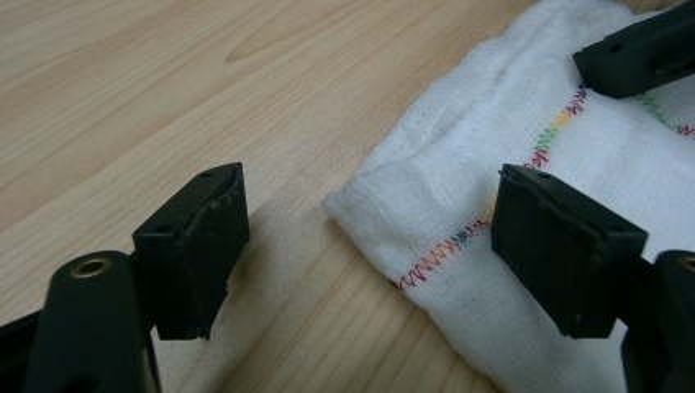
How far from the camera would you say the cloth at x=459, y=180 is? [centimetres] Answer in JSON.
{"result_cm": 9.2}

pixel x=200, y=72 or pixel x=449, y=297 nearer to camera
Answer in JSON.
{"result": "pixel x=449, y=297"}

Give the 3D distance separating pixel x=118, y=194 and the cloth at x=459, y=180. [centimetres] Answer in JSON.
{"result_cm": 9.9}

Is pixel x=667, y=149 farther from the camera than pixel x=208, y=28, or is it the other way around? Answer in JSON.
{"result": "pixel x=208, y=28"}

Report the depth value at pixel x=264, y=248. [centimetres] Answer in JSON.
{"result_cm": 10.1}

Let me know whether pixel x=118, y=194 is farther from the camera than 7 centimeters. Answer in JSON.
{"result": true}

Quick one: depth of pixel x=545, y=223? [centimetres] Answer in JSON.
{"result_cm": 7.1}

